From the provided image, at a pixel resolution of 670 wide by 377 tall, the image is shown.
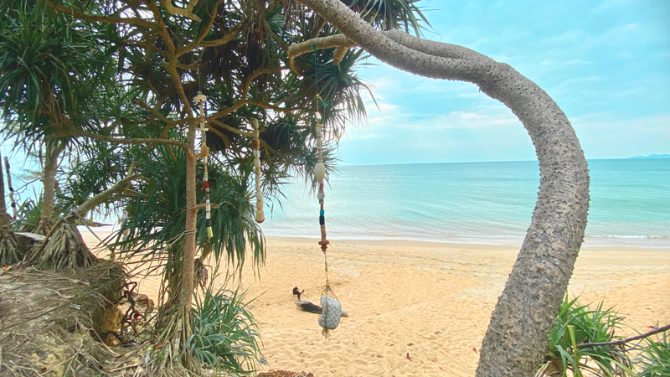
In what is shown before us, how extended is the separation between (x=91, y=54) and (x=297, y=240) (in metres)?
8.70

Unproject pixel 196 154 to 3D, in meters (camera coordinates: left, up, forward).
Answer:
(0.93, 0.23, 2.16)

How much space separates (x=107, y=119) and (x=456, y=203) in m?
18.8

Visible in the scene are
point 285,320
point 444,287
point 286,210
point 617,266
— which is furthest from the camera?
point 286,210

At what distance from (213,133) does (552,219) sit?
9.84ft

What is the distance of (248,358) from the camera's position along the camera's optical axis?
2531 millimetres

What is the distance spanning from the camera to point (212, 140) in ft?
10.4

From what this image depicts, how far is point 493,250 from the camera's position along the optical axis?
841 cm

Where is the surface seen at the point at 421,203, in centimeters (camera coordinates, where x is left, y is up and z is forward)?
(-524, -94, 1950)

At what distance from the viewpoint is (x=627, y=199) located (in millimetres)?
17641

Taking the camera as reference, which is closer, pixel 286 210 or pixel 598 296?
pixel 598 296

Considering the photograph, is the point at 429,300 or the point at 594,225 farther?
the point at 594,225

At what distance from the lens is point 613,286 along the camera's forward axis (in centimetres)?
546

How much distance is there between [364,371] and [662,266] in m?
7.23

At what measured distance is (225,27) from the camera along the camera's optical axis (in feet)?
8.00

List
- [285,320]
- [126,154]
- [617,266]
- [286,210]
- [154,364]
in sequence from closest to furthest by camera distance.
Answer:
1. [154,364]
2. [126,154]
3. [285,320]
4. [617,266]
5. [286,210]

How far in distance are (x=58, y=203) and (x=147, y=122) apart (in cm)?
146

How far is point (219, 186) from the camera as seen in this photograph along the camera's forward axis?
2305 millimetres

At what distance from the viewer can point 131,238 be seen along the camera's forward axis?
7.06 feet

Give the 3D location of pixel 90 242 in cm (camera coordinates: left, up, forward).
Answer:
(682, -151, 901)

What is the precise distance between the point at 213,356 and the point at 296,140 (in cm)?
223

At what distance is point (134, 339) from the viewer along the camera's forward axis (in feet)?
7.55

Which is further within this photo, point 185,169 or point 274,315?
point 274,315
